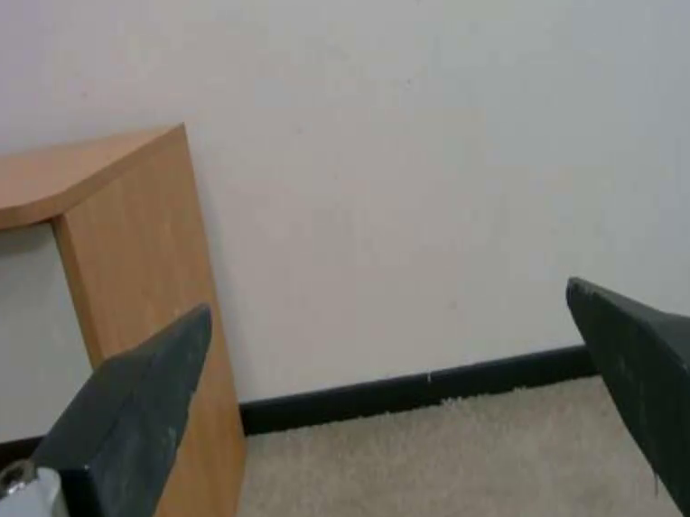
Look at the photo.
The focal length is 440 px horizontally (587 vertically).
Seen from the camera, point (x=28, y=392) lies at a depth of 0.408 meters.
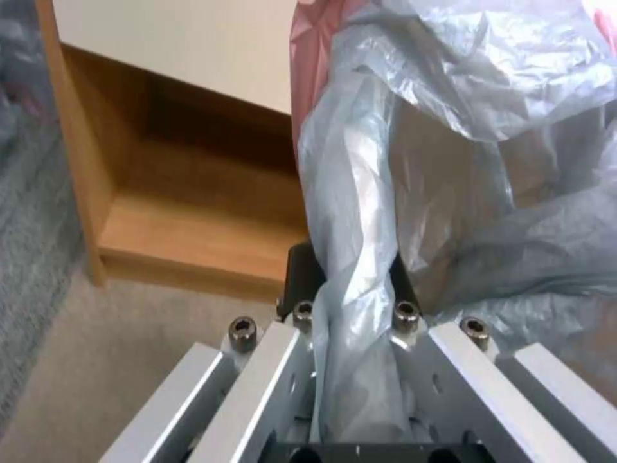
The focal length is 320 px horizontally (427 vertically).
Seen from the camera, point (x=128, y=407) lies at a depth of 0.376 meters.
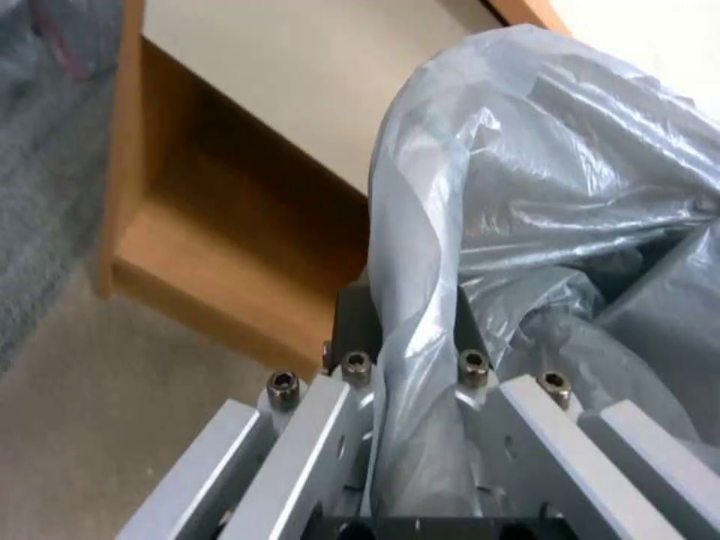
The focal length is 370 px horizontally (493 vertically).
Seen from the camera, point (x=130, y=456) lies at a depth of 0.381 meters.
